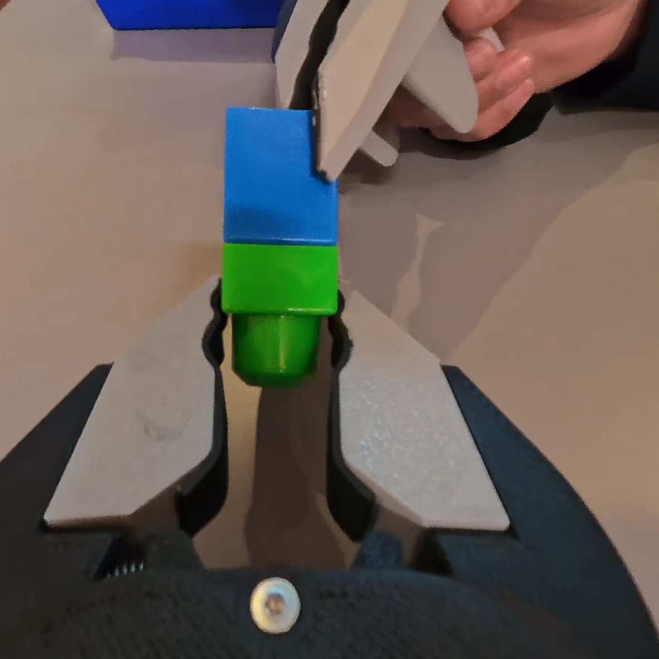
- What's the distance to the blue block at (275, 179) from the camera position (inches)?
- Roughly 4.3 inches
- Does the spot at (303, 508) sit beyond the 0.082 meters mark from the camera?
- Yes
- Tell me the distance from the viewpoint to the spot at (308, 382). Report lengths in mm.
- Roughly 180 millimeters
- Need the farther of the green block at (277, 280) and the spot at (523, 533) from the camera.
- The green block at (277, 280)
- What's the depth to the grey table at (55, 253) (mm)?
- Roughly 218 millimeters
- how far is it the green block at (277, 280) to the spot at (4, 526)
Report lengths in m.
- Roughly 0.076 meters
